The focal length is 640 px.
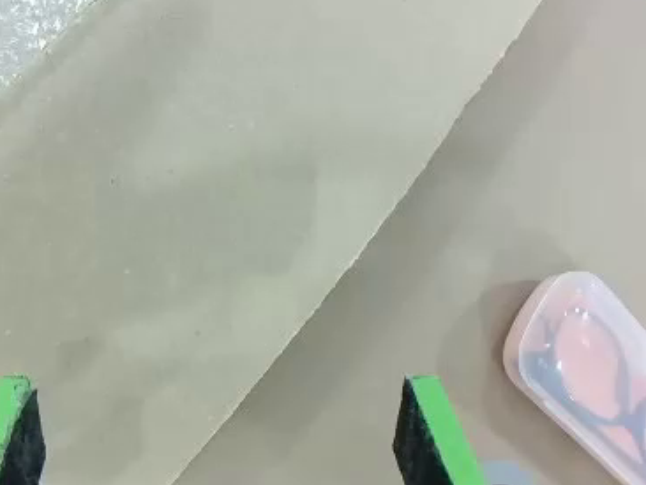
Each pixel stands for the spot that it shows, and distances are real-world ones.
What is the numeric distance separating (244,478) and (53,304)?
4.90 inches

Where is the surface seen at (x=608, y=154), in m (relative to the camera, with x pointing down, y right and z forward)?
(-0.046, 0.154, 0.319)

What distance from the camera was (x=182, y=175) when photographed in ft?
0.561

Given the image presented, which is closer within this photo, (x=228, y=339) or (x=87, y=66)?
(x=87, y=66)

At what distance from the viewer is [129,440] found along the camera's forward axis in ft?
0.618

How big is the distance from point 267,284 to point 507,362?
0.135 m

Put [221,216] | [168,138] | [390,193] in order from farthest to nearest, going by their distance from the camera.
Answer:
[390,193] → [221,216] → [168,138]

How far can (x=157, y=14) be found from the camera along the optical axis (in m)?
0.151

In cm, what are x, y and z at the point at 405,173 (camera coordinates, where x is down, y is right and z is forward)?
(-2.6, 3.1, 24.1)

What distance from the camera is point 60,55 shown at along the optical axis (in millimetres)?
139

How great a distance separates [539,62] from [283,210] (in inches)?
7.20

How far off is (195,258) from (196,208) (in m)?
0.015

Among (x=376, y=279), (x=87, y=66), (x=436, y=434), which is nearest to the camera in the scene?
(x=436, y=434)

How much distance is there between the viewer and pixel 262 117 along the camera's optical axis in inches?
7.24

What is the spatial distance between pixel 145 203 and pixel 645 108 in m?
0.296

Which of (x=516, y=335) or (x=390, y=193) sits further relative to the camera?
(x=516, y=335)

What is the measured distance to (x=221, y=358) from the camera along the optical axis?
0.204 m

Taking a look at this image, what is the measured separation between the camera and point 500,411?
284 millimetres

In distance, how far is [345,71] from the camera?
202 millimetres

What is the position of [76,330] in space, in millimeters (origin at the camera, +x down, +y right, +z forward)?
(24, -66, 161)

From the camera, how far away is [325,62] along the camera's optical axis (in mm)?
195

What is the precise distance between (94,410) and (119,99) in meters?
0.090

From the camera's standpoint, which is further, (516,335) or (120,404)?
(516,335)
